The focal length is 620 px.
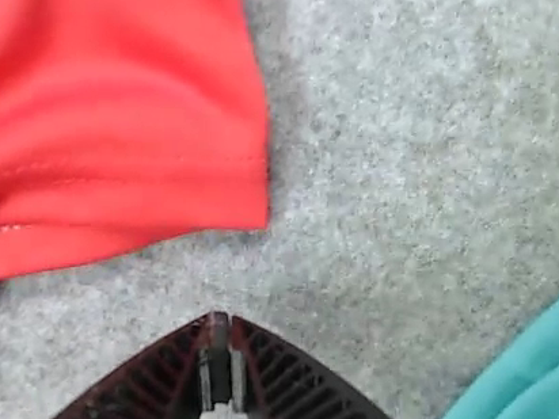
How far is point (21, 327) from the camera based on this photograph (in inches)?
5.75

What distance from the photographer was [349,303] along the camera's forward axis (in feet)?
0.490

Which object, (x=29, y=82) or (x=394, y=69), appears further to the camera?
(x=394, y=69)

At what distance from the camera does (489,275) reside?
151 millimetres

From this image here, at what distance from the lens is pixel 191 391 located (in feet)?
0.364

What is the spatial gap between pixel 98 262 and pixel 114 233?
0.048ft

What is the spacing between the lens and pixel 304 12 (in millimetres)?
150

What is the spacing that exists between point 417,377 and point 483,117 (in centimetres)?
6.5

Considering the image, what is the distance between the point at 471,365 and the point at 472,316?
0.012 meters

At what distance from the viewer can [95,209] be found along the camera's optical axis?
0.132 m

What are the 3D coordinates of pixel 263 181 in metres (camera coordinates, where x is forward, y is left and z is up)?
(0.137, 0.003, 0.006)

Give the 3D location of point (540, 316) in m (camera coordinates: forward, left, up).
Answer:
(0.152, -0.063, -0.026)

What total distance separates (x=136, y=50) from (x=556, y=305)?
0.114 meters

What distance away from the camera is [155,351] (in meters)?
0.113

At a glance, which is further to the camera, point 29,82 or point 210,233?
point 210,233

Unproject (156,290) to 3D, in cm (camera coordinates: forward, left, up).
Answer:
(14.7, 3.0, -2.0)

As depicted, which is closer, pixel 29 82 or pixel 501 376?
pixel 29 82

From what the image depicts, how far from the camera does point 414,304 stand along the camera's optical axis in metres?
0.150

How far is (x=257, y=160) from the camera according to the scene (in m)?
0.135

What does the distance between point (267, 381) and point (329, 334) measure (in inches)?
1.69

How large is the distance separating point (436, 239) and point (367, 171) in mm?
23
